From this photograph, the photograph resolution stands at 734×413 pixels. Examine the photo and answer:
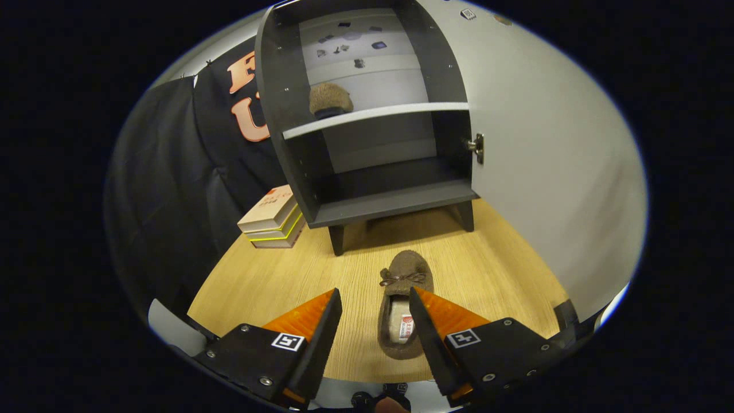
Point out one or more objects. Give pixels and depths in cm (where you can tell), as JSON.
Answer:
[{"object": "hinge", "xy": [477, 148], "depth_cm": 23.5}, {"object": "brown slipper", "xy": [403, 304]}, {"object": "wooden floor", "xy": [275, 275]}]

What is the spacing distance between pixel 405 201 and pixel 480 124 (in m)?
0.189

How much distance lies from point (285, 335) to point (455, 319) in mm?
89

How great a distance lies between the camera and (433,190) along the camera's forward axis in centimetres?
32.4

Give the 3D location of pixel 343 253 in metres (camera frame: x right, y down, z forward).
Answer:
(-0.058, 0.093, 0.373)

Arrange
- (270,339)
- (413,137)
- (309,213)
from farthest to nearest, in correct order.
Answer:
(413,137), (309,213), (270,339)

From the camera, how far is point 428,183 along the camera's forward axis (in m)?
0.352

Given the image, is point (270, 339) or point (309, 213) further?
point (309, 213)

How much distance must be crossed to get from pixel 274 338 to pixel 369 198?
309 mm

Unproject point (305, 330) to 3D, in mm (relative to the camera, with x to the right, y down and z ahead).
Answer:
(-36, 71, 78)

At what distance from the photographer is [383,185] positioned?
0.384 metres

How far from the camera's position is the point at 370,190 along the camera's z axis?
1.229 feet

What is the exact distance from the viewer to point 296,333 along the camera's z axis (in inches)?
2.85

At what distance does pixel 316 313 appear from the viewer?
99 millimetres

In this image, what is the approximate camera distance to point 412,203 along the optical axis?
302 mm

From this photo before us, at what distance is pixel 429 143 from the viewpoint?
468mm

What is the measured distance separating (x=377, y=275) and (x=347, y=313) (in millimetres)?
92
